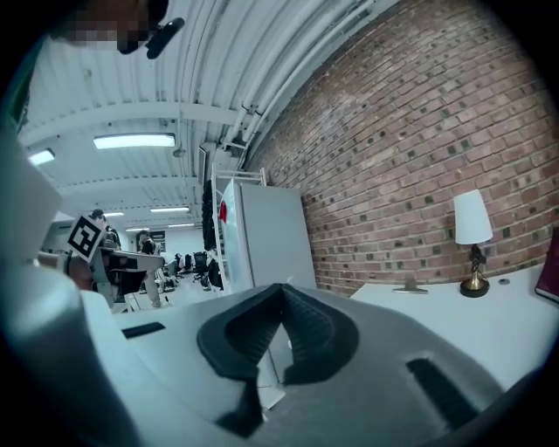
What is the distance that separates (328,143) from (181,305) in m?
3.841

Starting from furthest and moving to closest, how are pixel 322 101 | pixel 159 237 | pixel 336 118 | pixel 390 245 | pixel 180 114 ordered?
pixel 159 237 → pixel 180 114 → pixel 322 101 → pixel 336 118 → pixel 390 245

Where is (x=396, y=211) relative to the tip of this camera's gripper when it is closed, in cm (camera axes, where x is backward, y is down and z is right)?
(-44.5, -9.6, 60.0)

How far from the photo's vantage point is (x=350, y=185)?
2.504ft

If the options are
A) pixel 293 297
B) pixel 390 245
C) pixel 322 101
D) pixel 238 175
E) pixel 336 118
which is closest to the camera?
pixel 293 297

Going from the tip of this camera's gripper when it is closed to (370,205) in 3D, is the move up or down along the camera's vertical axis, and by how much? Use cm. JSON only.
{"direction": "up", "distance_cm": 13.5}

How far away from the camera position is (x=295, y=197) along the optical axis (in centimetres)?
103.2

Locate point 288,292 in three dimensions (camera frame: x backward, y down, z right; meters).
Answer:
(-0.096, 0.057, 0.006)

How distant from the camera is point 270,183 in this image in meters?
1.611

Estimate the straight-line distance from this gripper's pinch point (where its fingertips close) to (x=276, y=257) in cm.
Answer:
73.6

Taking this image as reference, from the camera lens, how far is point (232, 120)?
1.478m

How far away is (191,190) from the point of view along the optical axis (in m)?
3.123

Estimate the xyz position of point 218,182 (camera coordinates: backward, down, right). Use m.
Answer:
(-1.334, -0.406, -0.679)

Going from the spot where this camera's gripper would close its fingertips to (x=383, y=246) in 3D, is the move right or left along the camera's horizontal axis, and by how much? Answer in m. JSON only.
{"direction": "right", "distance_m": 0.571}

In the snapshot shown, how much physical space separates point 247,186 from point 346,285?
94.9 centimetres

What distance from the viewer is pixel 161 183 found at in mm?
2427

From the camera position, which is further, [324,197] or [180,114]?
[180,114]

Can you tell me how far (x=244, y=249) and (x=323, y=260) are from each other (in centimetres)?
62.1

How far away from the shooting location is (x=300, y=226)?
39.22 inches

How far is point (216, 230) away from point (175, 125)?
1.775 meters

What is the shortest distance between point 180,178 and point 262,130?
2.349 metres

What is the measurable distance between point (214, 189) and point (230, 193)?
54.8cm

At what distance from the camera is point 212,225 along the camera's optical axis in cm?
118.6

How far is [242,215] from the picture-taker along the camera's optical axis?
75.6 centimetres

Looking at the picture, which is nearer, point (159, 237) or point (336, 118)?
point (336, 118)

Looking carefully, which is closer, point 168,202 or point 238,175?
point 238,175

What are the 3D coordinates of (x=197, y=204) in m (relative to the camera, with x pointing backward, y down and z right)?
(-3.738, -0.483, -2.616)
